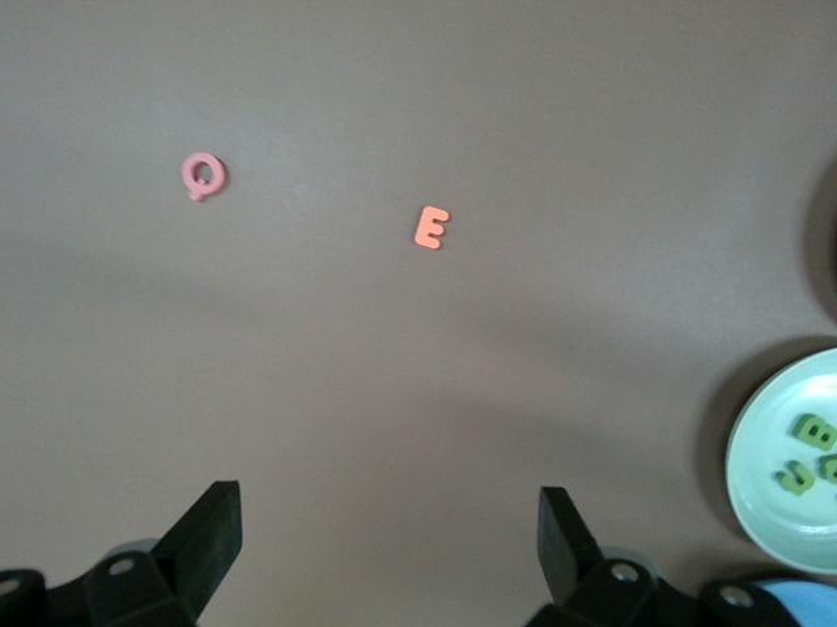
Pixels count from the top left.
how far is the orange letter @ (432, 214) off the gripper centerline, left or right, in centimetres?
Right by 1.7 centimetres.
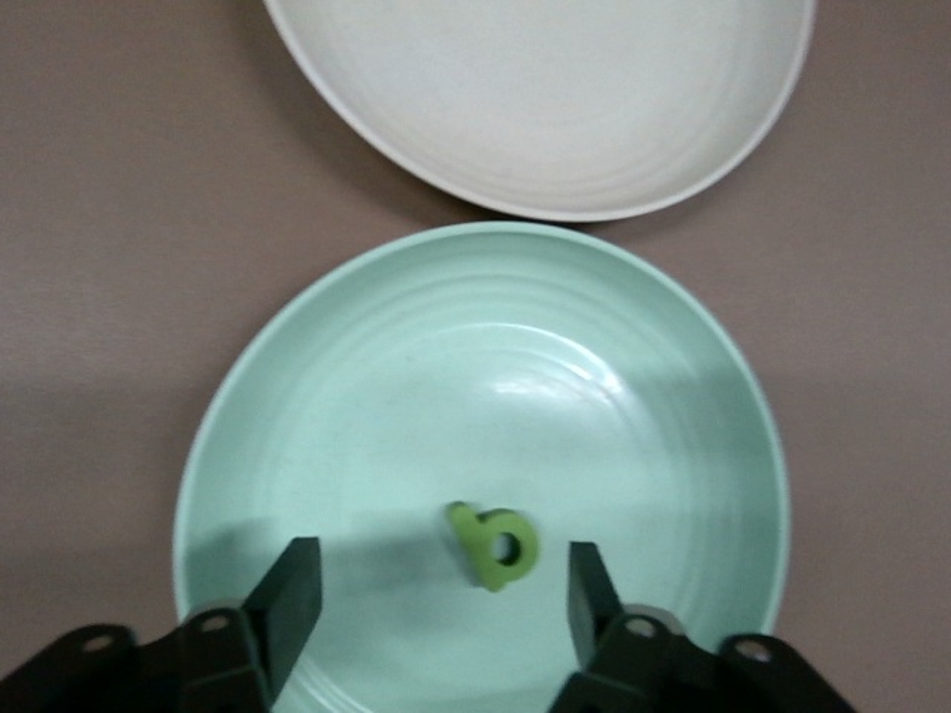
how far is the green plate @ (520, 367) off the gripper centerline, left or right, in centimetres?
Right by 2.5 centimetres.
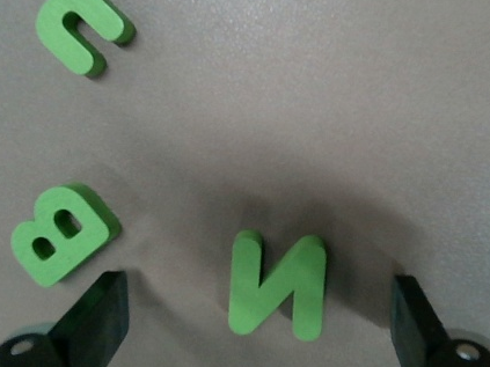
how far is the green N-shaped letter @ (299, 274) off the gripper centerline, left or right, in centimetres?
Right by 1.4 centimetres.
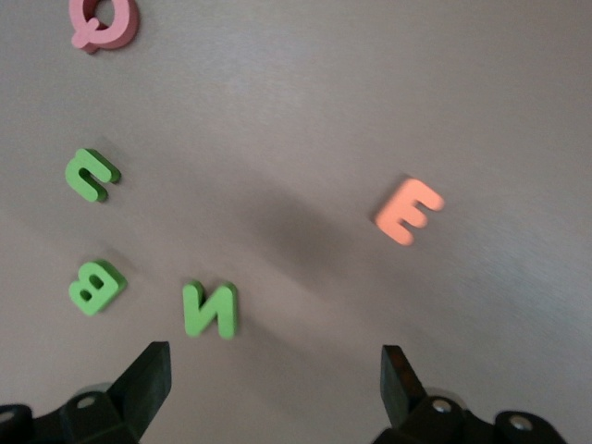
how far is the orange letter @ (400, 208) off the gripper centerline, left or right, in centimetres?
Right by 6.3 centimetres.
